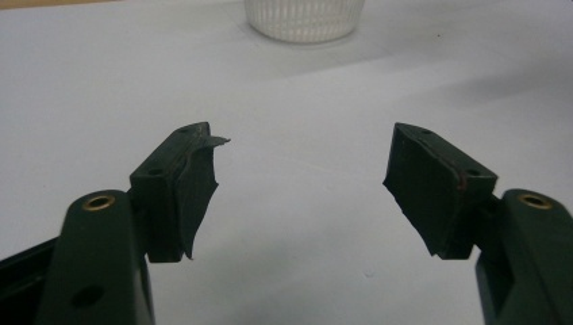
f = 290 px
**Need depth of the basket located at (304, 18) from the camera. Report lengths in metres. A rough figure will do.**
0.28

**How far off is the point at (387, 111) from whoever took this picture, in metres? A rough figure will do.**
0.24

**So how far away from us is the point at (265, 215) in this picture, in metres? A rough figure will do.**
0.16

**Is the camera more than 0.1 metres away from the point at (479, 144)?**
Yes.

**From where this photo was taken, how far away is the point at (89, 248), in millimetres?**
59

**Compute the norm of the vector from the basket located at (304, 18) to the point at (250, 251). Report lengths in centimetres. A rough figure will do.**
22

